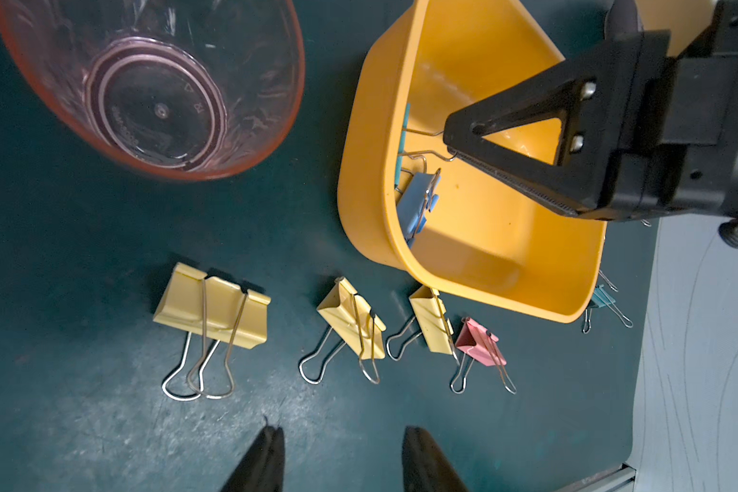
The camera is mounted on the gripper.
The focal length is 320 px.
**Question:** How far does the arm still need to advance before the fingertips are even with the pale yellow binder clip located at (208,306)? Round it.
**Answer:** ~0.07 m

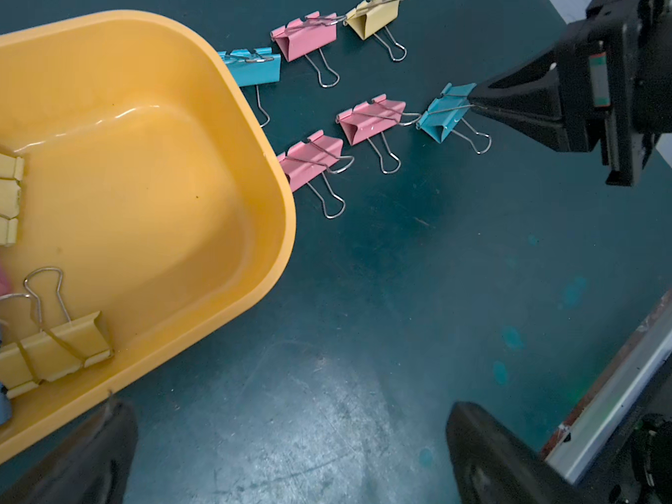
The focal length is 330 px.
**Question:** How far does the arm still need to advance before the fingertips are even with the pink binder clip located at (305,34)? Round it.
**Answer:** ~0.24 m

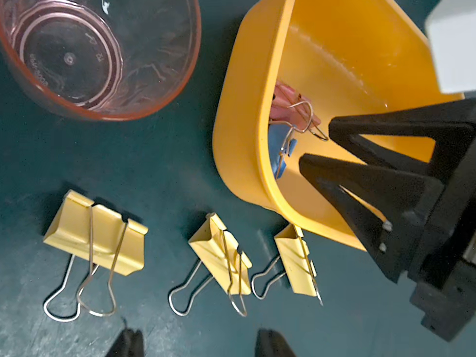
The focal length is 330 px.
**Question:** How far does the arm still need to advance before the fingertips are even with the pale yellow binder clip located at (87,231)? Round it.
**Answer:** ~0.07 m

